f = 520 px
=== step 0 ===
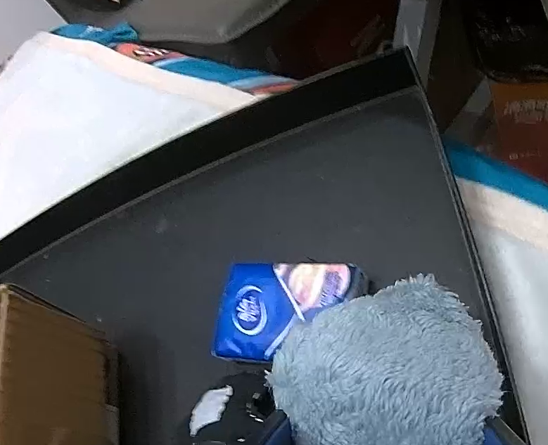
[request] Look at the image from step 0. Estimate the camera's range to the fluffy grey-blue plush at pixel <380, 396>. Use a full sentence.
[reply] Measured from the camera, the fluffy grey-blue plush at pixel <380, 396> is 11.8 cm away.
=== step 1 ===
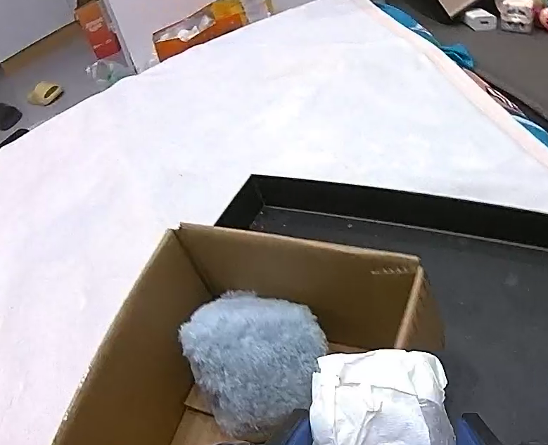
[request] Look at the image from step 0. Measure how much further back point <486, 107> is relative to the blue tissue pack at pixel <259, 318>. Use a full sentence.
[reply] Behind the blue tissue pack at pixel <259, 318>, at a greater camera distance, sits point <486, 107>, by 52.0 cm.
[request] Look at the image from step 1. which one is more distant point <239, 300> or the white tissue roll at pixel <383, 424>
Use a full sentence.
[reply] Of point <239, 300> and the white tissue roll at pixel <383, 424>, the camera is farther from point <239, 300>.
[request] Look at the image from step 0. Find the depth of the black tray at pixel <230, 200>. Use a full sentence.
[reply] Looking through the camera, the black tray at pixel <230, 200> is about 32.4 cm away.
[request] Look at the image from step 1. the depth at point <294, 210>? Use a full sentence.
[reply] The distance from the camera to point <294, 210> is 42.6 cm.
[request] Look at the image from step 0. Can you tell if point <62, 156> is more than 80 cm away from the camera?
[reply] No.
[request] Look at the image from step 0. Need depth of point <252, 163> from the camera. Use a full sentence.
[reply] Seen from the camera, point <252, 163> lies at a depth of 32.9 cm.
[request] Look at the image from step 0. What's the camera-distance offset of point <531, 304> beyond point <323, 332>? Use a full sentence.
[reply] From the viewpoint, point <531, 304> is farther than point <323, 332> by approximately 6.6 cm.
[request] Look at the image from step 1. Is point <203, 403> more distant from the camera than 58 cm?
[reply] No.
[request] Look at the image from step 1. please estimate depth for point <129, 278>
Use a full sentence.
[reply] The camera is separated from point <129, 278> by 43.4 cm.
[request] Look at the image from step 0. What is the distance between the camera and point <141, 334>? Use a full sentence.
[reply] Relative to the camera, point <141, 334> sits at a depth of 31.1 cm.
